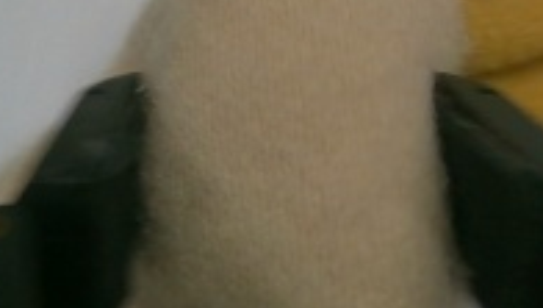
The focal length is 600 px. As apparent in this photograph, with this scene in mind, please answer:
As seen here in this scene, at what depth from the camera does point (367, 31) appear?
92 mm

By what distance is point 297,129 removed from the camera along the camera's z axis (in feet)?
0.28

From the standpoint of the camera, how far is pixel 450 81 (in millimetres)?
96

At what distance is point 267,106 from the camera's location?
8.8 centimetres

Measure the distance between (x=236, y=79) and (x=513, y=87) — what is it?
58mm

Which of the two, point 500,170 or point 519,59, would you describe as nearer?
point 500,170

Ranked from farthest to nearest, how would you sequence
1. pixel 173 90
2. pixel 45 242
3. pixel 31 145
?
1. pixel 31 145
2. pixel 173 90
3. pixel 45 242

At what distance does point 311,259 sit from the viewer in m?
0.08

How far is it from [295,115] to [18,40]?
0.10 meters

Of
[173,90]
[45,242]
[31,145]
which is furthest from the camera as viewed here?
[31,145]

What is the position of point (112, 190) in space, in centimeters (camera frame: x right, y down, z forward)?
(-1.9, 0.4, 7.3)

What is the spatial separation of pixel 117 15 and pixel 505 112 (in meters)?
0.11

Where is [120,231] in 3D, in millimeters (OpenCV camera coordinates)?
(-19, 10, 77)

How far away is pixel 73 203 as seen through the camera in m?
0.07

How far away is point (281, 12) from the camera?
0.302 feet

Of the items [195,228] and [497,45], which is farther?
[497,45]

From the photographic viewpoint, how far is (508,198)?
73mm

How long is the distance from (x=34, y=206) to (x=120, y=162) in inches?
0.48

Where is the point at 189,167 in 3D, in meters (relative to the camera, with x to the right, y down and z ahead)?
(-0.012, 0.002, 0.087)

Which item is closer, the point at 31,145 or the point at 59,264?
the point at 59,264

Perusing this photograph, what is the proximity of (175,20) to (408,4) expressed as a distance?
3.8 centimetres

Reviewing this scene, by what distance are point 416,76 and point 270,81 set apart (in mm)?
23

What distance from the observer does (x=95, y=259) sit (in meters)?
0.07
